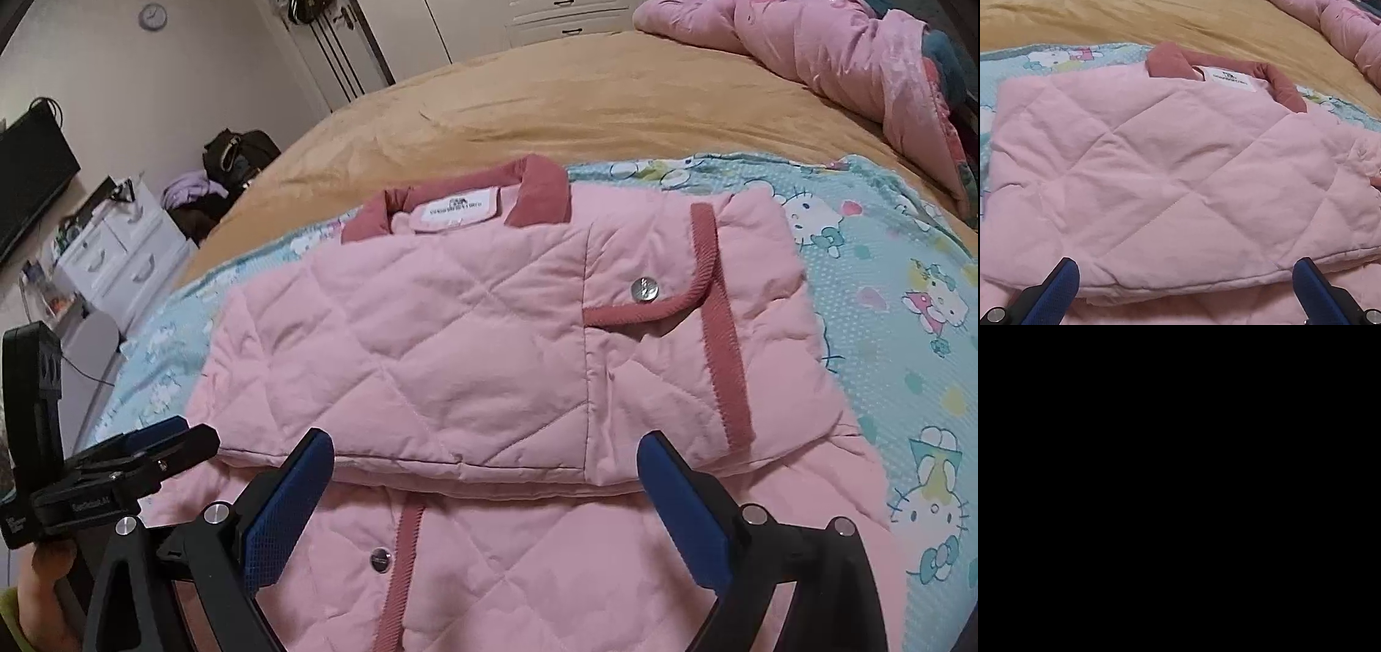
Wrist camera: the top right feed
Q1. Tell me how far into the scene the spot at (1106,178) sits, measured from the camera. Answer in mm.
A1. 162 mm

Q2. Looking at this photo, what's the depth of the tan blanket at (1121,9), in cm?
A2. 52.7 cm

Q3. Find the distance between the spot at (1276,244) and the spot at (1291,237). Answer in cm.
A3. 1.4 cm

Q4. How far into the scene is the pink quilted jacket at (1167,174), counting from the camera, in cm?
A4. 17.0 cm

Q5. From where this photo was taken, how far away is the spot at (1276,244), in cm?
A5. 15.2 cm

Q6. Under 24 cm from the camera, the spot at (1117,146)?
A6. yes

